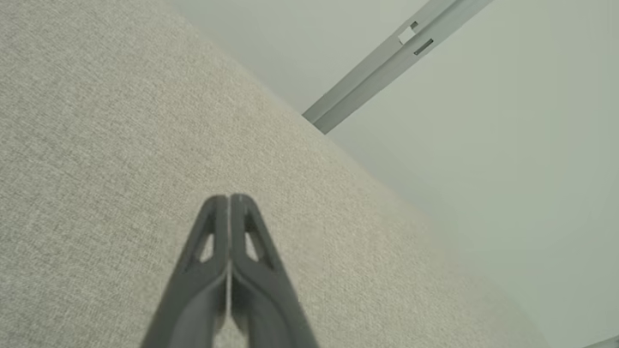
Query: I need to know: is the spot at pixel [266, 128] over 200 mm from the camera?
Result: Yes
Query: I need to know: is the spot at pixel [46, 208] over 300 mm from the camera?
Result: No
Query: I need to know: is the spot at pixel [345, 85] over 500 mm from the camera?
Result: Yes
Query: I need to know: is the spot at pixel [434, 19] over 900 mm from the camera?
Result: No
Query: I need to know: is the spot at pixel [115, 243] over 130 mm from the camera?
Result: Yes
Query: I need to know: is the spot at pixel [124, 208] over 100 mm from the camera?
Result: Yes
